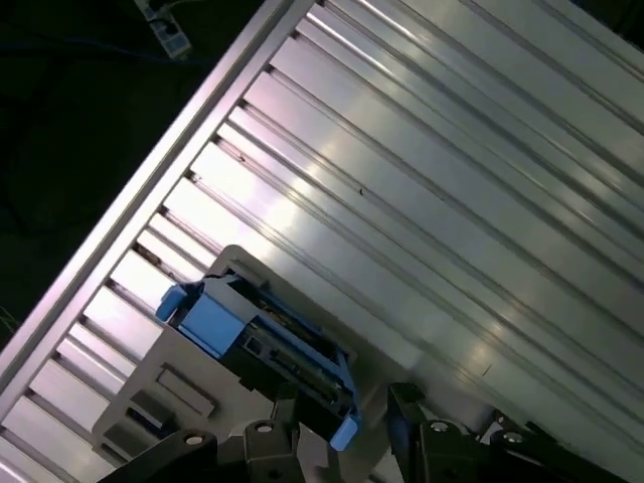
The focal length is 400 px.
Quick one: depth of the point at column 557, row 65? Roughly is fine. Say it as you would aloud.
thirty-seven centimetres
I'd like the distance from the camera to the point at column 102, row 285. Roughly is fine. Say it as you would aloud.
thirty-five centimetres
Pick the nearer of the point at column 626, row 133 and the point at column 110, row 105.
the point at column 626, row 133
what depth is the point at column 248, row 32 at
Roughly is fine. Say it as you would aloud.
thirty-six centimetres
